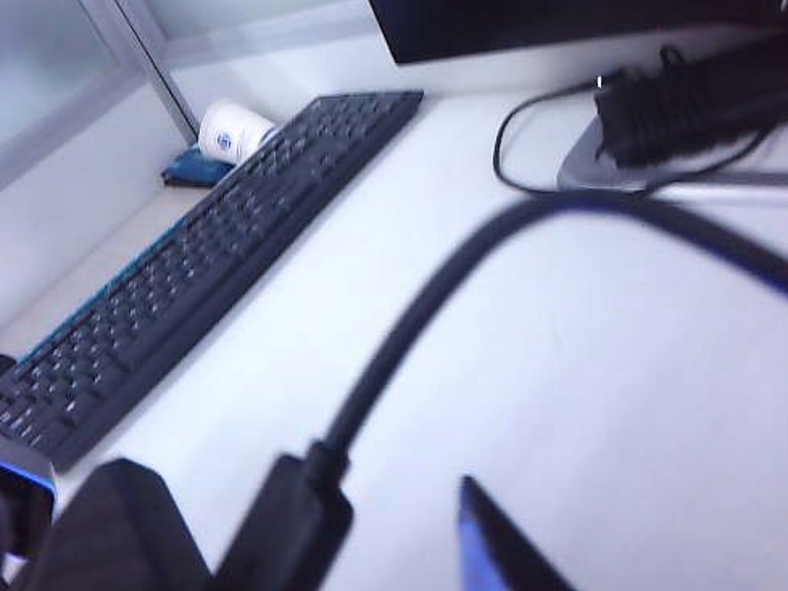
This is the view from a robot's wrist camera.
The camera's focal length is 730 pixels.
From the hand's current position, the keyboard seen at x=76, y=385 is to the left.
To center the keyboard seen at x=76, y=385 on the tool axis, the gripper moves 0.153 metres left and 0.286 metres down.
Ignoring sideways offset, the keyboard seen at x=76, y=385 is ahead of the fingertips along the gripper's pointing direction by 0.296 metres.
